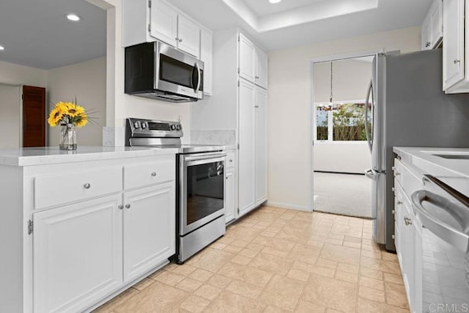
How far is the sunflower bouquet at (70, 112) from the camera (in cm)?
192.1
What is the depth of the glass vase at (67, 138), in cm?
194.4
